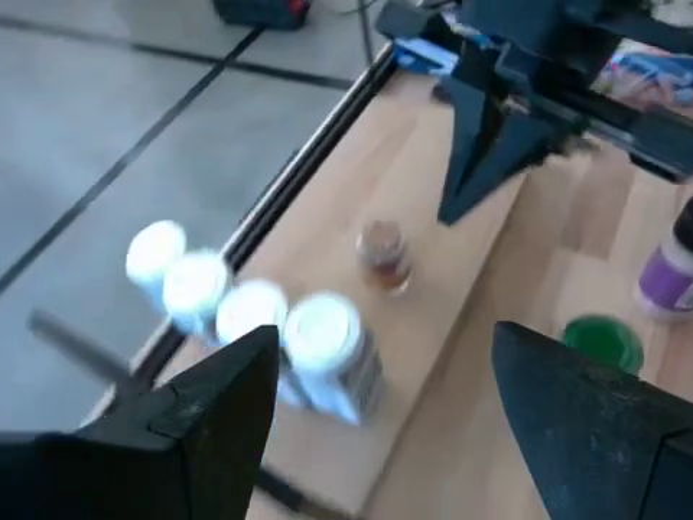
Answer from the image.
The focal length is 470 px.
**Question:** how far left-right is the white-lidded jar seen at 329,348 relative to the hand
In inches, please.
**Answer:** 0.6 inches left or so.

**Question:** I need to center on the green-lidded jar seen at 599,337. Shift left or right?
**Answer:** My answer: right.

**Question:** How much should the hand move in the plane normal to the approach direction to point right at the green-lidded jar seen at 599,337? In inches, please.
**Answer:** The gripper should go 5.7 inches right and 3.1 inches down.

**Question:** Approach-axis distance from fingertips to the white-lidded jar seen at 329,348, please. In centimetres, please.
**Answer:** Around 12.7 centimetres to go.

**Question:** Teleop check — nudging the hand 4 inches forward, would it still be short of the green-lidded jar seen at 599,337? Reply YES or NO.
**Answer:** YES.

